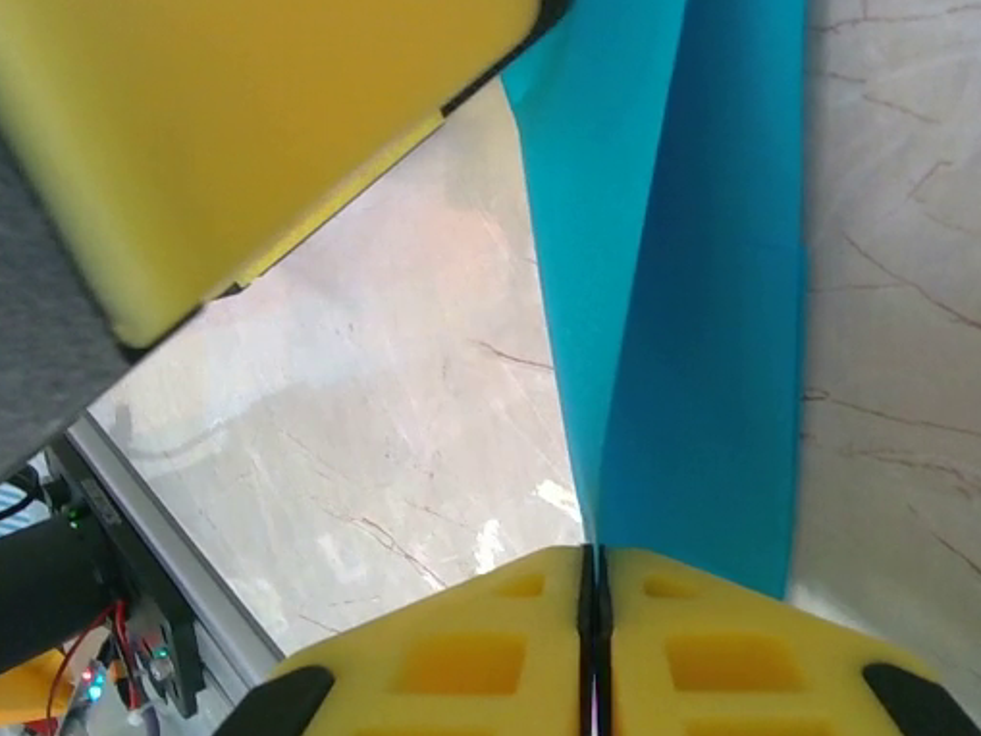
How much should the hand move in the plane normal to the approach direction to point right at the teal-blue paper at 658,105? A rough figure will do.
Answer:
right by 1cm, then up by 5cm
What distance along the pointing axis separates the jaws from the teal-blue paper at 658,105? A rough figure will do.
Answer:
roughly 2cm
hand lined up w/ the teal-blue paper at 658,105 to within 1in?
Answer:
no
